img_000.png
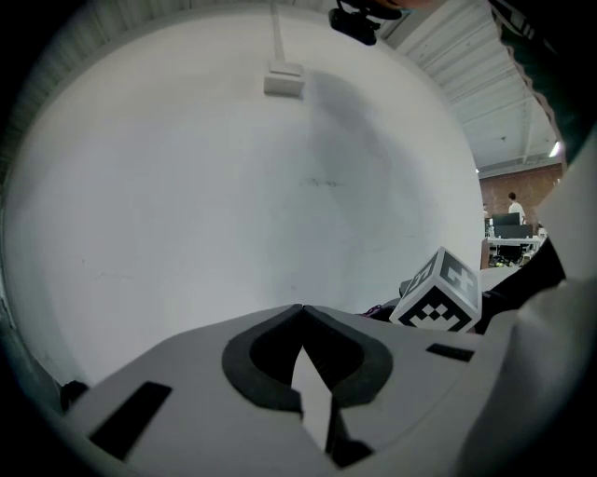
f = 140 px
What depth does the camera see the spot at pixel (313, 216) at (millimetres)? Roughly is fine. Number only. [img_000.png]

256

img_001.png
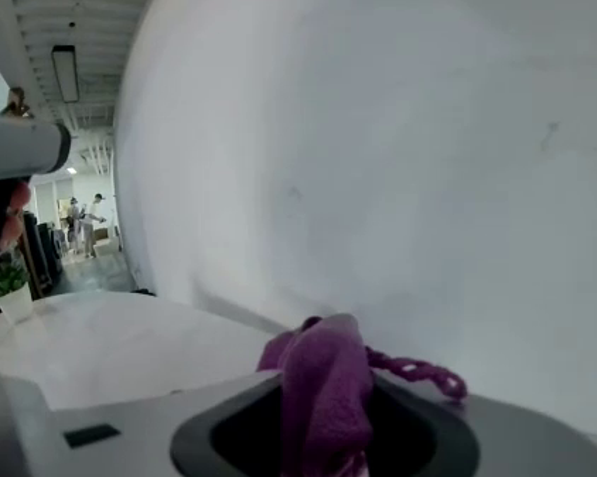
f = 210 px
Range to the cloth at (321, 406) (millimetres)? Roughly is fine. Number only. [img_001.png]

67

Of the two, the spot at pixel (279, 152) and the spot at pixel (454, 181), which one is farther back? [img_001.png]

spot at pixel (279, 152)

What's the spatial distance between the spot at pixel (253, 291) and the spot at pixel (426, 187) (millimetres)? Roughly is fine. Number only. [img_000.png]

598

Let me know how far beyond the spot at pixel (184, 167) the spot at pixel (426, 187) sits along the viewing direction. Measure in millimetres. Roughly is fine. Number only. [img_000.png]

179

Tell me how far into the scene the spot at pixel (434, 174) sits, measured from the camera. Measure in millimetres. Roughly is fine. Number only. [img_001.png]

94

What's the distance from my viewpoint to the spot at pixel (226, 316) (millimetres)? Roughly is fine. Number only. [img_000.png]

213

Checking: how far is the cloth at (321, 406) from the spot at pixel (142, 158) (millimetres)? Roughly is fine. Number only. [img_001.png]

921

